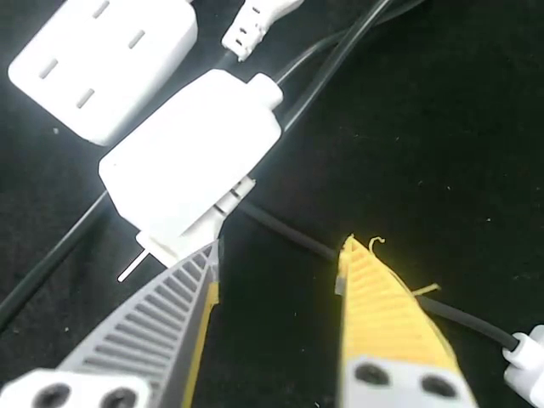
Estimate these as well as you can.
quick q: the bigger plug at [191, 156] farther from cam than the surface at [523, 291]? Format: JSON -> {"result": false}
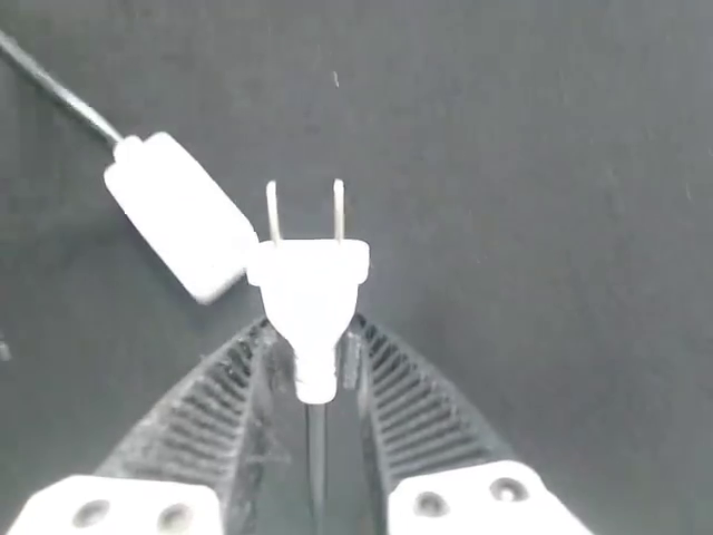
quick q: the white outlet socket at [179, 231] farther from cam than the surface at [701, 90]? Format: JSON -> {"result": false}
